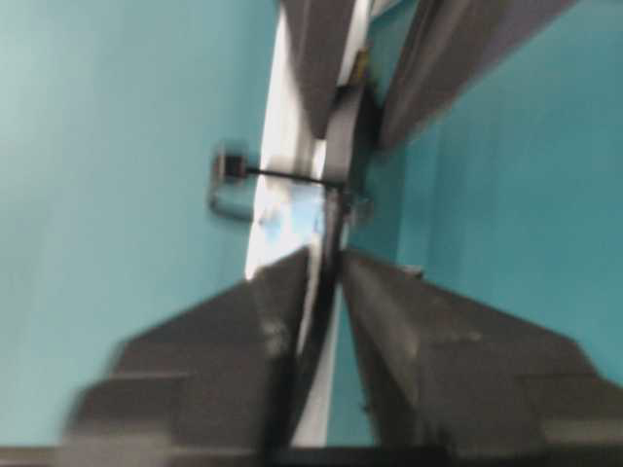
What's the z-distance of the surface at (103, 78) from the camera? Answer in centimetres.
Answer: 22.5 centimetres.
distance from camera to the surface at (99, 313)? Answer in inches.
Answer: 8.3 inches.
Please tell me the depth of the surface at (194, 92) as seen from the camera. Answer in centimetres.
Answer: 22.7 centimetres.
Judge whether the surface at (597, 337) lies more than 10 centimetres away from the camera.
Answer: Yes.
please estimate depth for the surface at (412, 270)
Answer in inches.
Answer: 8.4 inches.
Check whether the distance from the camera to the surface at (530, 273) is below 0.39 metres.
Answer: Yes.
